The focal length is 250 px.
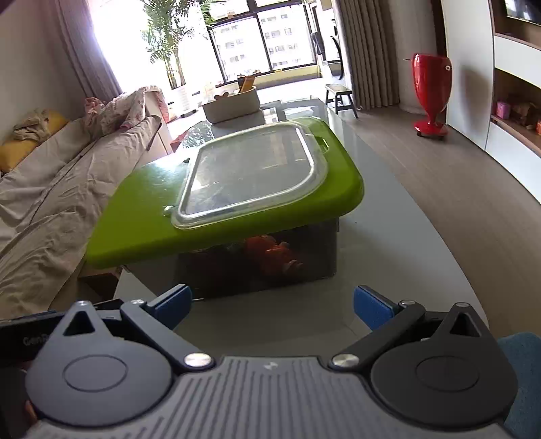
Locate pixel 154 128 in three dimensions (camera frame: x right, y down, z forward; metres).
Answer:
(-0.824, -0.698, 1.521)

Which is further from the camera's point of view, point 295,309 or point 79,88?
point 79,88

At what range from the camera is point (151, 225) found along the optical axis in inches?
10.67

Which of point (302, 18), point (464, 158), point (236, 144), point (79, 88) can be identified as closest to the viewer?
point (236, 144)

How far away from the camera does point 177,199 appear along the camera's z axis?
11.58 inches

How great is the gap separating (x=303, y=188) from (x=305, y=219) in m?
0.03

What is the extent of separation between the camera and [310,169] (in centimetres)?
26.6

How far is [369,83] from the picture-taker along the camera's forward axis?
63.40 inches

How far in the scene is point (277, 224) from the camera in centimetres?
24.3

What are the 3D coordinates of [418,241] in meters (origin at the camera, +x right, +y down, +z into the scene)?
(0.224, 0.019, 0.345)

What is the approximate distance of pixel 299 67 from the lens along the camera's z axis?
112.99 inches

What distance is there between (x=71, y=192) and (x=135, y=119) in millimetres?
784

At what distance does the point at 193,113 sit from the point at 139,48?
3.987 feet

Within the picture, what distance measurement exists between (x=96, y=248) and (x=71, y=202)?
80.5cm

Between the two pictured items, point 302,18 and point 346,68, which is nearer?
point 346,68

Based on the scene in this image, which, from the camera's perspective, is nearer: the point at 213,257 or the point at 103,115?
the point at 213,257

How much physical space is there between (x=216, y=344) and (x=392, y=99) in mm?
2118

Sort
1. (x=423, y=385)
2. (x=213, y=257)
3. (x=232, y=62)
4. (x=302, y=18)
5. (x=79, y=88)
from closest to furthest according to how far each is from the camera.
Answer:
1. (x=423, y=385)
2. (x=213, y=257)
3. (x=79, y=88)
4. (x=302, y=18)
5. (x=232, y=62)

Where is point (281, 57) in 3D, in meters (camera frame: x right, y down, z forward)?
(0.109, -2.327, 2.853)

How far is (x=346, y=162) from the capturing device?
0.27 meters

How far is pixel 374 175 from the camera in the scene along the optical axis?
48.2 centimetres

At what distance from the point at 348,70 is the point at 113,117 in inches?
68.74

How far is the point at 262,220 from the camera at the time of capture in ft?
0.80
